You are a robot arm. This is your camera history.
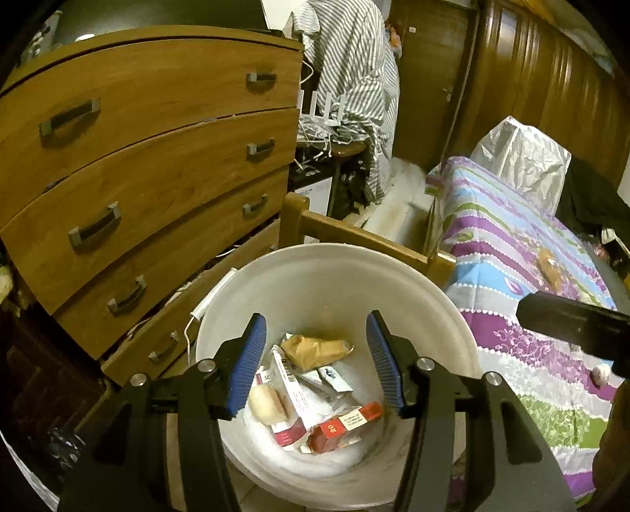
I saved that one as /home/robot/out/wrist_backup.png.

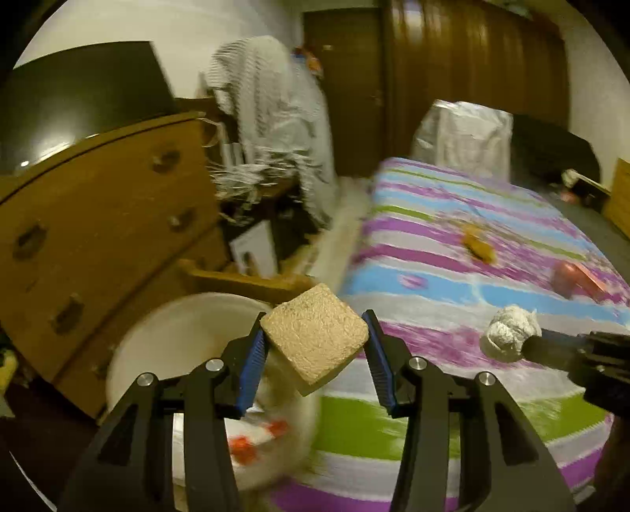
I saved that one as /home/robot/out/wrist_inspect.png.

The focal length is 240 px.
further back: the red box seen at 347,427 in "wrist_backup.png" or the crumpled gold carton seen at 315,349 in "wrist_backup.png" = The crumpled gold carton.
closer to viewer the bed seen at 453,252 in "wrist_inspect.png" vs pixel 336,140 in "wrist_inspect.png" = The bed seen at 453,252 in "wrist_inspect.png".
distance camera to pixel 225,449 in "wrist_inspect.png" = 44 millimetres.
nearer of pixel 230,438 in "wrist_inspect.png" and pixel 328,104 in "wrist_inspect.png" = Pixel 230,438 in "wrist_inspect.png".
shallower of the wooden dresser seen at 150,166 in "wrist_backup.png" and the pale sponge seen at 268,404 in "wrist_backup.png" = The pale sponge.
